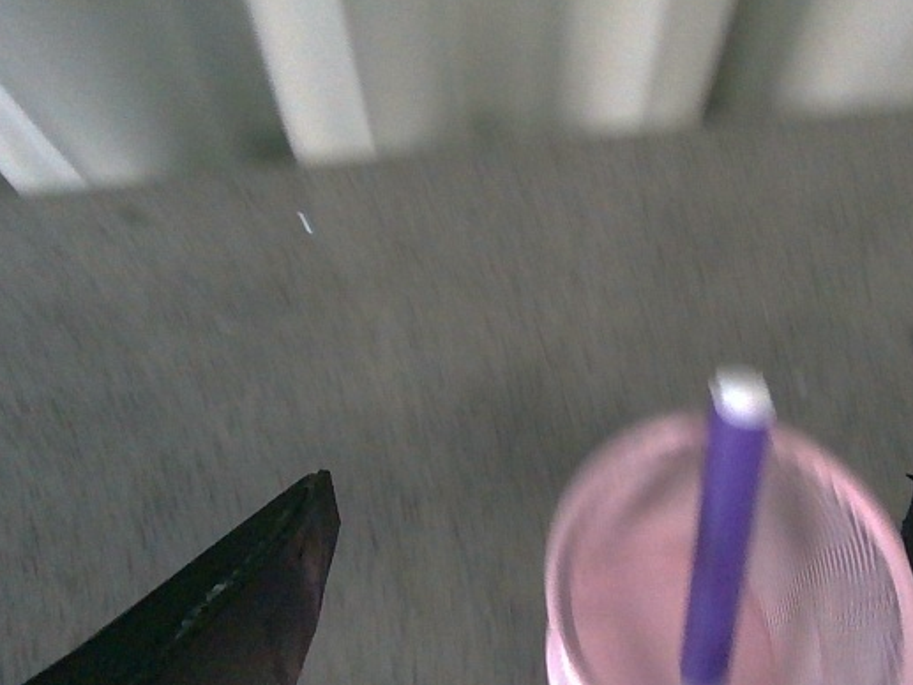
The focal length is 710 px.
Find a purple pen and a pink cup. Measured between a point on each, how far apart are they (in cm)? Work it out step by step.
Purple pen: pixel (740, 415), depth ~ 15.5 cm
Pink cup: pixel (855, 678), depth ~ 16.4 cm
Difference in the image plane ~ 6.9 cm
Depth difference = 16.4 - 15.5 = 0.9 cm
Total distance = sqrt(difference in the image plane**2 + depth difference**2) = sqrt(6.9**2 + 0.9**2) = 7.0 cm
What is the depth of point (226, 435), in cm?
29.1
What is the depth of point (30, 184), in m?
0.36
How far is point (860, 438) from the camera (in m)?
0.32
